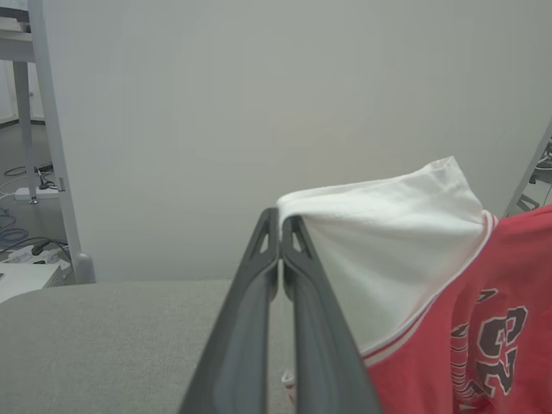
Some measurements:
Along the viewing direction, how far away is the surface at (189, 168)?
649 millimeters
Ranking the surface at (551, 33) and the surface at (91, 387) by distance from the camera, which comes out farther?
the surface at (551, 33)
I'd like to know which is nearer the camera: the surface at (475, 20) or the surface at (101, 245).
the surface at (475, 20)
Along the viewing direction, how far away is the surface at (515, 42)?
596 millimeters
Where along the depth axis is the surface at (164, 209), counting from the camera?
693 millimeters
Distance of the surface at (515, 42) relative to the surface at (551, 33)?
91 millimeters
